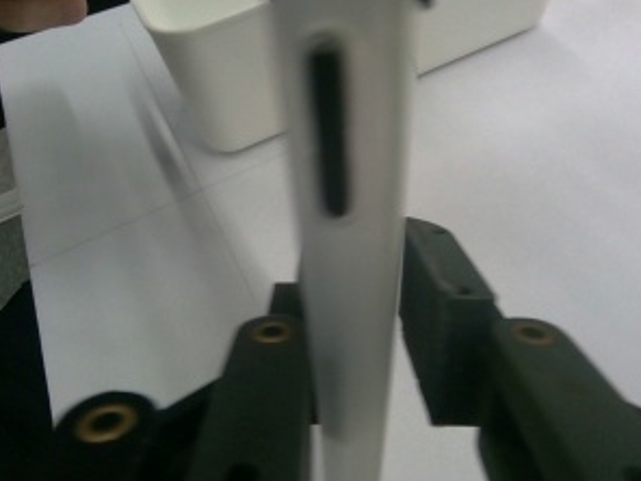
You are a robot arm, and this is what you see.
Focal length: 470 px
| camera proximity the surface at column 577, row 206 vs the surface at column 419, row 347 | The surface at column 419, row 347 |
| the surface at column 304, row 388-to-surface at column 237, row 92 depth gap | 202 mm |
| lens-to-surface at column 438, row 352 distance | 76 mm |
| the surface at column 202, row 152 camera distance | 312 mm |
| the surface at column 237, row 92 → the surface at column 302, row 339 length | 220 mm |
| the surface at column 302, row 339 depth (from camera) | 74 mm |
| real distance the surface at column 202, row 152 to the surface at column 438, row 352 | 266 mm |
